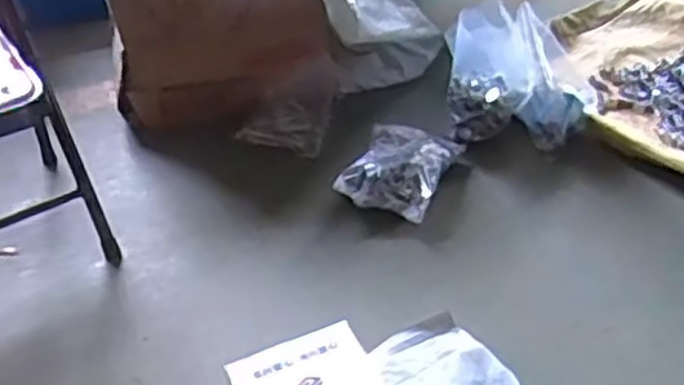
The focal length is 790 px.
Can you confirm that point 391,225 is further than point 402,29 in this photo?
No

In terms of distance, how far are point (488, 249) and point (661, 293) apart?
23.7cm

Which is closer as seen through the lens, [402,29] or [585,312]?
[585,312]

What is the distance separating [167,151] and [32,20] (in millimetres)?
534

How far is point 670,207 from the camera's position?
115.7 cm

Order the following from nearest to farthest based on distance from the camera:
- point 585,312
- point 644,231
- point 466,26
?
point 585,312 → point 644,231 → point 466,26

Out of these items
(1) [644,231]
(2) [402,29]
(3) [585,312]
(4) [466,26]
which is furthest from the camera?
(2) [402,29]

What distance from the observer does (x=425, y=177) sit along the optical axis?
45.93 inches

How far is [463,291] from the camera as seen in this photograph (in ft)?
3.477

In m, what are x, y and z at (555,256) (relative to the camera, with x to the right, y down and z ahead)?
(0.296, 0.089, 1.074)

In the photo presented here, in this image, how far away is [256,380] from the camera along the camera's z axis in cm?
82.7

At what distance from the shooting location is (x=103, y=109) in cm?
148.9

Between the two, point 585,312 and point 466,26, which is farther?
point 466,26

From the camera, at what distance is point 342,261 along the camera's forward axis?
1125 mm

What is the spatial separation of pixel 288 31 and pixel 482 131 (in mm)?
364

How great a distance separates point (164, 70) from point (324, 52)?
0.273 m

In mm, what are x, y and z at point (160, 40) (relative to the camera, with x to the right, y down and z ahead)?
(-300, -251, 1341)

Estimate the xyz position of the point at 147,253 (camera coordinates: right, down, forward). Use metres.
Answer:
(-0.279, 0.090, 1.143)

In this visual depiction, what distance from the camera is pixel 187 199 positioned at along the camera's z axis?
4.179 ft

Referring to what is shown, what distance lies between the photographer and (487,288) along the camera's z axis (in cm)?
105.5

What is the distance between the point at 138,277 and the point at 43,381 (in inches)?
7.80

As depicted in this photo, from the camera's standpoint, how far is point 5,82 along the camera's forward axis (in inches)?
39.87

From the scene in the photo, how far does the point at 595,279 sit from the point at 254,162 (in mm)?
580
